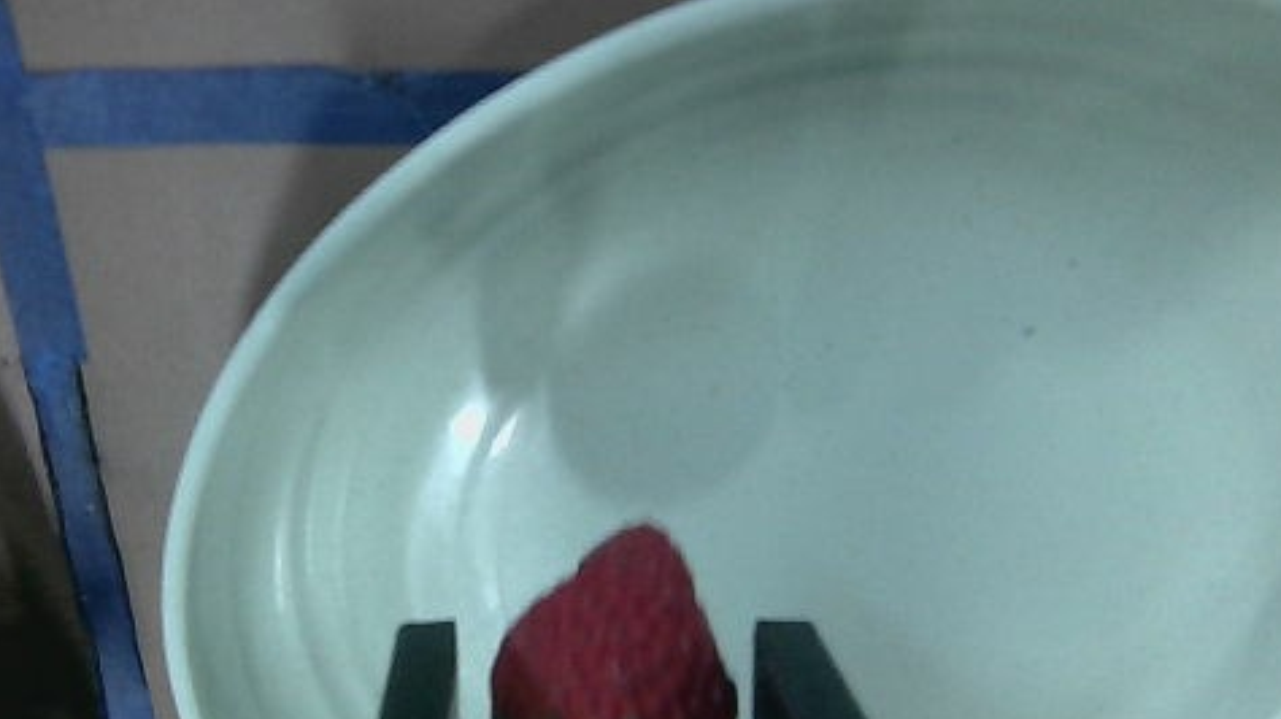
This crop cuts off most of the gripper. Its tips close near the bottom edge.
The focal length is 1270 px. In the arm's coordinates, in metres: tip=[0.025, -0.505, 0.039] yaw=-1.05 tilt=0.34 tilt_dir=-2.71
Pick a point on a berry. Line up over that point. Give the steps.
Berry: at (617, 677)
Spot straight below the gripper: (610, 689)
Error right in the picture ≈ 0.001 m
Error up in the picture ≈ 0.014 m
Picture right, in the arm's axes = (cos(yaw), sin(yaw)) = (cos(-1.05), sin(-1.05)) = (0.498, -0.867)
Picture up, in the arm's axes = (-sin(yaw), cos(yaw)) = (0.867, 0.498)
Move = error right × picture right + error up × picture up = 0.001 × (0.498, -0.867) + 0.014 × (0.867, 0.498) = (0.013, 0.006) m
Goal = tip + move = (0.025, -0.505) + (0.013, 0.006) = (0.038, -0.499) m
Length of the move = √(0.013² + 0.006²) = 0.014 m
Already lined up (within 0.02 m)? 0.014 < 0.02, so yes
